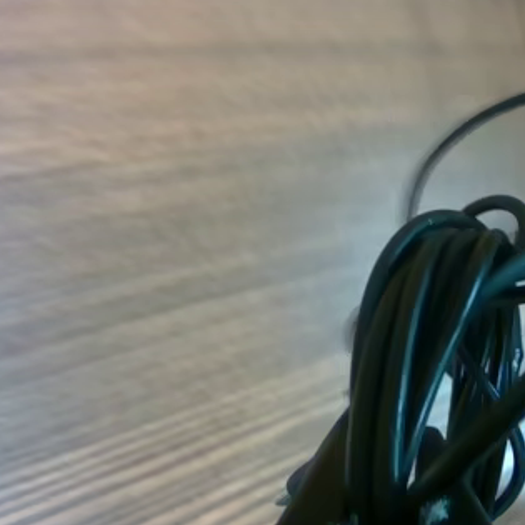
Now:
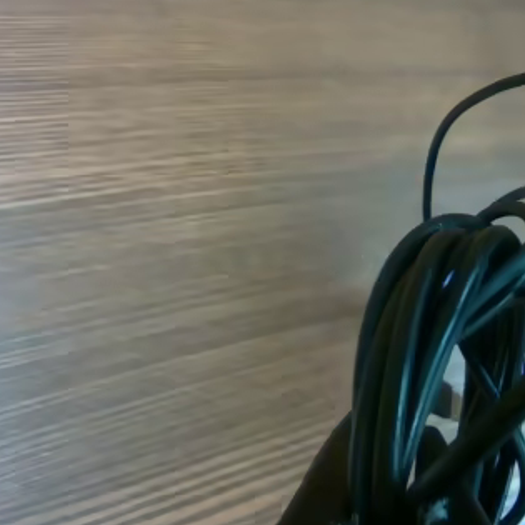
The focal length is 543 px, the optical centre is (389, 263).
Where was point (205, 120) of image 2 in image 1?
[144, 95]
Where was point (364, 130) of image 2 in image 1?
[301, 103]
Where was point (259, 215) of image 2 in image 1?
[201, 186]
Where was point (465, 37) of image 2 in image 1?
[398, 12]
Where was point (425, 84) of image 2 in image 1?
[360, 58]
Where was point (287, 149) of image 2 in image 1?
[227, 122]
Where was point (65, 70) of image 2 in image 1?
out of view
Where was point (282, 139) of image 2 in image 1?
[221, 112]
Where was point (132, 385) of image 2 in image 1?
[83, 351]
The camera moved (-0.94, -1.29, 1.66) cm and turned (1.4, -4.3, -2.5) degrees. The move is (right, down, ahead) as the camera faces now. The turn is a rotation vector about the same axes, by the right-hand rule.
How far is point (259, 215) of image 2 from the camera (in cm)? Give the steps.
Same point in image 1: (201, 186)
Lens distortion: small
Corrected for the turn = (201, 186) rotated by (-1.4, 4.3, 2.5) degrees = (249, 194)
Shift in y = 194 - 215 = -21 px
Pixels from centre = 194 - 263 = -69 px
Depth = (focal length × move down - pixels from centre × move ahead) / shift = (543 × (-1.29) - (-69) × 1.66) / (-21) = (-700.47 - (-114.54)) / (-21) = -585.93 / (-21) = 27.9 cm
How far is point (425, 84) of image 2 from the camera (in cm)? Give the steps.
Same point in image 1: (360, 58)
Lens distortion: small
Corrected for the turn = (360, 58) rotated by (-1.4, 4.3, 2.5) degrees = (409, 73)
Shift in x = 409 - 425 = -16 px
Pixels from centre = 409 - 389 = 20 px
Depth = (focal length × move right - pixels from centre × move ahead) / shift = (543 × (-0.94) - 20 × 1.66) / (-16) = (-510.42 - 33.2) / (-16) = -543.62 / (-16) = 34.0 cm
